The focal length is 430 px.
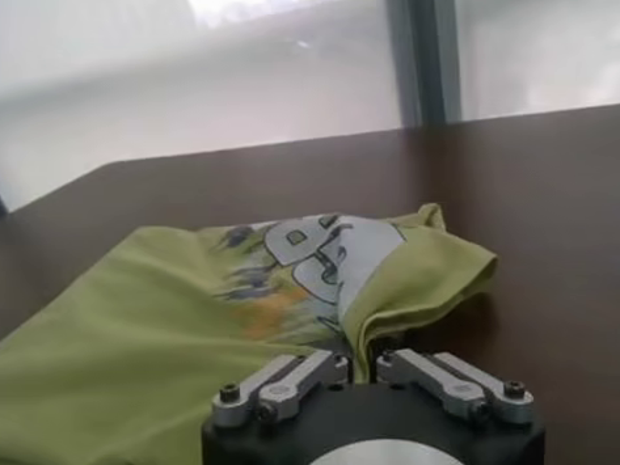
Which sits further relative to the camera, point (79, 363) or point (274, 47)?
point (274, 47)

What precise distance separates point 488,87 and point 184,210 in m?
0.502

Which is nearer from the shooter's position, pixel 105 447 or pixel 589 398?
pixel 589 398

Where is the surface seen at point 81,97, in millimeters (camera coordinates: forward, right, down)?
(917, -466, -276)

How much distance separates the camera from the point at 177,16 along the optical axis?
784 millimetres

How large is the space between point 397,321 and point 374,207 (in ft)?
0.478

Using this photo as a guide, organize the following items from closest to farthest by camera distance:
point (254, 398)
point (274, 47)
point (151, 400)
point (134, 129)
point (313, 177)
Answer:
point (254, 398) → point (151, 400) → point (313, 177) → point (274, 47) → point (134, 129)

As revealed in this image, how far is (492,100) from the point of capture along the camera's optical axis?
0.676 m

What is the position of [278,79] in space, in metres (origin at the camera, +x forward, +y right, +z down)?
(0.777, -0.055, -0.272)

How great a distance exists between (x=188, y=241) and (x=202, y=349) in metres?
0.114

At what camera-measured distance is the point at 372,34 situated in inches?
27.26

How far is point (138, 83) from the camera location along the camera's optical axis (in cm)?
86.7

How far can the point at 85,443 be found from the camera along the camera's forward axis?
0.797 feet

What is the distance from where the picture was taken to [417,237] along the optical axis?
27.7cm

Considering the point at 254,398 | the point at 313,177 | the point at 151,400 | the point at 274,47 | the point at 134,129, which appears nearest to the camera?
the point at 254,398

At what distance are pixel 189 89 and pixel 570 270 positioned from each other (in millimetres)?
770

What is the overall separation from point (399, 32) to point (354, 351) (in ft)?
1.934

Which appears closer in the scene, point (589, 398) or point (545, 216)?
point (589, 398)

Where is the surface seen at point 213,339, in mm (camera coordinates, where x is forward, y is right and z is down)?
(264, -58, 65)

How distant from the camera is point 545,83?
634 mm

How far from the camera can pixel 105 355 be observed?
268 mm

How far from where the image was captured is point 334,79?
0.745 meters

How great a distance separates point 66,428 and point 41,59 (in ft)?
2.937
